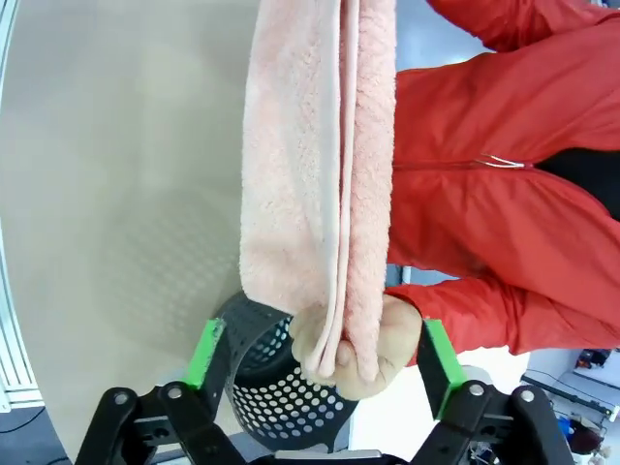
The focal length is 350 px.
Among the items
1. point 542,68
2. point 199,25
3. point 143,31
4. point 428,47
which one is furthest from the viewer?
point 428,47

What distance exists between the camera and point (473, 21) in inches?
16.64

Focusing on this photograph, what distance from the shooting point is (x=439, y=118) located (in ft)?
1.58

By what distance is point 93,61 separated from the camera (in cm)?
41.9

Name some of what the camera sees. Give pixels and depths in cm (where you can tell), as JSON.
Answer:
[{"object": "basket", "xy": [272, 387], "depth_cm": 63.3}, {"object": "towel", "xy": [320, 146]}]

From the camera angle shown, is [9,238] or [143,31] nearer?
[9,238]

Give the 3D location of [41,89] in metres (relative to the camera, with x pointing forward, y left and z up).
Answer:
(0.382, 0.409, 0.227)

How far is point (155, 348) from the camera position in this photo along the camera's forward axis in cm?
54.4

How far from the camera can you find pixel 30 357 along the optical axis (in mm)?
421

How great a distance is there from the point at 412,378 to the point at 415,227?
58.0 centimetres

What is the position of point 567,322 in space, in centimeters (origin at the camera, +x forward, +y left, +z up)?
(41.5, -38.3, -12.4)

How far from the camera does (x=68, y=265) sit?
1.479 feet

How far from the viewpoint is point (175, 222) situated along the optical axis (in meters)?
0.54

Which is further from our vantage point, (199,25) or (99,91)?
(199,25)

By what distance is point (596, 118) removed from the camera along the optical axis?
0.31m

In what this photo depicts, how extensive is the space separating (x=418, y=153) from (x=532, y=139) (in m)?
0.18

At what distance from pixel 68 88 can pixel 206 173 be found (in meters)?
0.28

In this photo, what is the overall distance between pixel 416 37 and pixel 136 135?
205.8 centimetres
